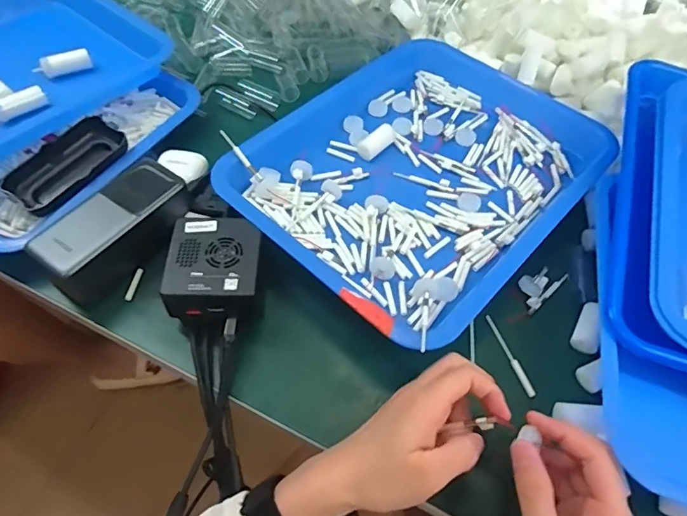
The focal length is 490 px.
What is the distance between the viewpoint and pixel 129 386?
1056 mm

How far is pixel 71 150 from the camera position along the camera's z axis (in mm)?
469

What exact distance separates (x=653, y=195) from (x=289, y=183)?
1.023ft

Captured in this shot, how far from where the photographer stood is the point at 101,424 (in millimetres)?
1051

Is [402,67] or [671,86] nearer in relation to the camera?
[671,86]

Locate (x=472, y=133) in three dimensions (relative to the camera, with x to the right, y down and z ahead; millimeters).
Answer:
(136, -131, 513)

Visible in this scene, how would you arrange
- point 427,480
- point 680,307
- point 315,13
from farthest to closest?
point 315,13 → point 680,307 → point 427,480

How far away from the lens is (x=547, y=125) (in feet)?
1.716

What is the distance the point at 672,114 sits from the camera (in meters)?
0.439

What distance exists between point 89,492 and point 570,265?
107.1cm

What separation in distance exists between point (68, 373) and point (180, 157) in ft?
2.485

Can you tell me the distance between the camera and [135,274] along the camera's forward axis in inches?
16.76

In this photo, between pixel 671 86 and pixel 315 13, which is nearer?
pixel 671 86

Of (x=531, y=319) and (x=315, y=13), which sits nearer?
(x=531, y=319)

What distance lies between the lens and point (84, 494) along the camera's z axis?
1030 millimetres

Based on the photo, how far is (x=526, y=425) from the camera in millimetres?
311

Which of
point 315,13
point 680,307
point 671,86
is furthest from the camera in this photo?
point 315,13

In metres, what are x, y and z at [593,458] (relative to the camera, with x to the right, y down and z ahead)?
(0.149, 0.119, 0.290)

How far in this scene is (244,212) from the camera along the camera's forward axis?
1.378ft

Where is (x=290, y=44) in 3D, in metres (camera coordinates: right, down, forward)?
(-0.066, -0.266, 0.608)

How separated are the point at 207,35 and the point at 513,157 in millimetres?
396

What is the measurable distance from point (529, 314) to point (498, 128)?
210mm

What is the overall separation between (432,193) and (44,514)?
3.473 ft
